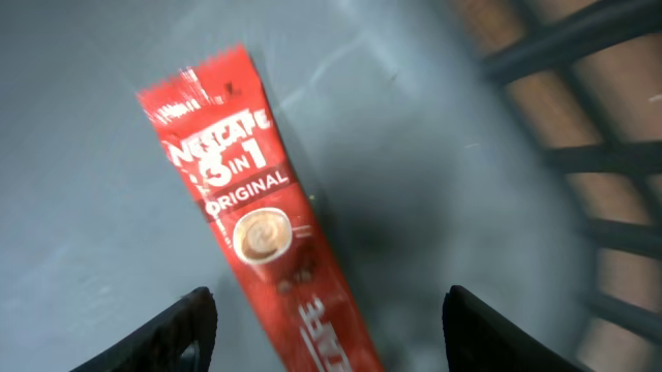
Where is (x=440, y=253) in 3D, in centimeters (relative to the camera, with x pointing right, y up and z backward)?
(3.9, -2.4, -12.0)

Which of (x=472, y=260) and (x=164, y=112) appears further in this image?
(x=472, y=260)

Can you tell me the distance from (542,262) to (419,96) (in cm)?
7.9

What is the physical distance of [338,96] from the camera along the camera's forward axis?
0.110 metres

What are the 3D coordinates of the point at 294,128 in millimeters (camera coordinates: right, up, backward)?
(-12, 19, -110)

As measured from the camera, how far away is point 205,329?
88mm

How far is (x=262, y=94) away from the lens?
0.104 m

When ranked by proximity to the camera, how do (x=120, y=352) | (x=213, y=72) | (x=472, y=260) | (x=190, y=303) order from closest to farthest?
(x=120, y=352)
(x=190, y=303)
(x=213, y=72)
(x=472, y=260)

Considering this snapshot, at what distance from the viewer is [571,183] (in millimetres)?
126

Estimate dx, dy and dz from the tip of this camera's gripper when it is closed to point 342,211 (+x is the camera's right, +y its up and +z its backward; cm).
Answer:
(0.5, 2.5, -2.0)

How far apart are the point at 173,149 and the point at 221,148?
0.014 meters

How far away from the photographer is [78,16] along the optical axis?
99 mm

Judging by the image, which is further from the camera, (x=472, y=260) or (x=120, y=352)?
(x=472, y=260)

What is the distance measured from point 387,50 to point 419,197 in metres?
0.051

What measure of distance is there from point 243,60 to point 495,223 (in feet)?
0.337

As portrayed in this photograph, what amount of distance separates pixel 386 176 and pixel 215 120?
0.190 ft

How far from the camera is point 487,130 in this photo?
0.383 ft

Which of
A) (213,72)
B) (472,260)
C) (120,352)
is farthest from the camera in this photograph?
(472,260)

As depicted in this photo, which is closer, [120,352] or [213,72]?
[120,352]

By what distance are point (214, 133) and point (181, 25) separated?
0.115 ft

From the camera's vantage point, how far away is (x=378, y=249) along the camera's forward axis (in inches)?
4.66

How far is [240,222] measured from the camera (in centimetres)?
10.4

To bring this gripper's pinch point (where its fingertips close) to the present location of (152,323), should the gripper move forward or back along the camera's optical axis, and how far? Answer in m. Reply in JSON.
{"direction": "back", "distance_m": 0.024}

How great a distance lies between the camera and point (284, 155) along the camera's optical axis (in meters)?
0.106

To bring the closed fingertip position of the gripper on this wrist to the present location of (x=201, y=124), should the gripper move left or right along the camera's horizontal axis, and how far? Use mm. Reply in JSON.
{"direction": "left", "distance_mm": 39}

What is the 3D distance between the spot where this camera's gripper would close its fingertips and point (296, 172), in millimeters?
43

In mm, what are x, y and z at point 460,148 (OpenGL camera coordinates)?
(45, 13, -116)
